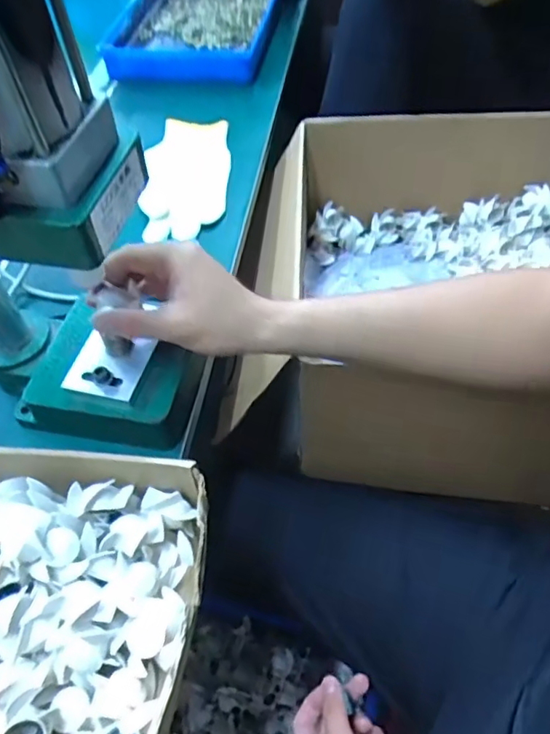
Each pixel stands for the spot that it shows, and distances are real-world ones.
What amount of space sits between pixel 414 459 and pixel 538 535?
12.8 cm

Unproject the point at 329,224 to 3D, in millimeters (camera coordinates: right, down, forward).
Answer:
(82, -210, 830)

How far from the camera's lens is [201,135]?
0.738m

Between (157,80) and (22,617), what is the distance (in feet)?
2.729

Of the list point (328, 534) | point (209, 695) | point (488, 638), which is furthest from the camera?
point (209, 695)

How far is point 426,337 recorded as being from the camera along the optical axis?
16.95 inches

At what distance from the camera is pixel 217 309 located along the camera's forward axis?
16.60 inches

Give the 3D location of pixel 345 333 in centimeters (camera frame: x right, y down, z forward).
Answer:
(5.4, -2.6, 43.0)

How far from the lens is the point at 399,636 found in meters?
0.505

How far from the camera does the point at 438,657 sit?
1.598 feet

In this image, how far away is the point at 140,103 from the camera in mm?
912

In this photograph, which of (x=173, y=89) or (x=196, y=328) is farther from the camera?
(x=173, y=89)

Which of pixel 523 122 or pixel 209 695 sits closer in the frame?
pixel 523 122

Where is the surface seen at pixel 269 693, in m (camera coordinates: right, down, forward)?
(-0.008, 0.502, 0.838)

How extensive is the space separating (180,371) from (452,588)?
310mm

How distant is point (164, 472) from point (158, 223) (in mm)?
350

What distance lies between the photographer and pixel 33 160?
0.295m

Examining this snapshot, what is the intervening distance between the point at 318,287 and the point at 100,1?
104.0 cm

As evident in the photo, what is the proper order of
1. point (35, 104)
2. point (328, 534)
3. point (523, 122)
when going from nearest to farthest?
point (35, 104), point (328, 534), point (523, 122)

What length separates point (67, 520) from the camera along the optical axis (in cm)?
37.2

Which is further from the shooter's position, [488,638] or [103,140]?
[488,638]

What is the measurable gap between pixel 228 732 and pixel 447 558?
53.7cm

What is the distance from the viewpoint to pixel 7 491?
396 millimetres
